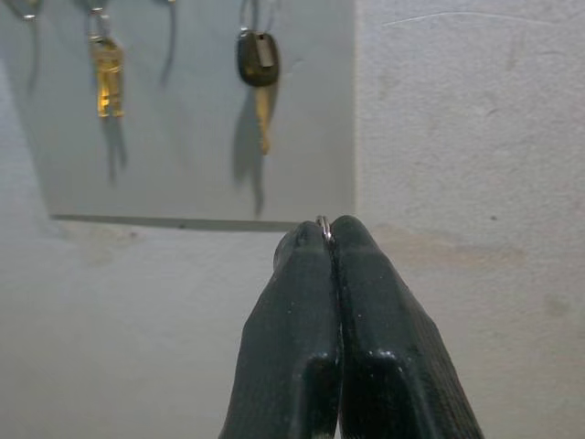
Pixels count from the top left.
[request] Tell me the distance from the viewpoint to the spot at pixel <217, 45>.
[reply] The depth is 25.6 cm.
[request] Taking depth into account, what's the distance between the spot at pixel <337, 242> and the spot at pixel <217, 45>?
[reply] They're about 21.9 cm apart.
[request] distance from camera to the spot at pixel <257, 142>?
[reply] Approximately 27.4 cm.
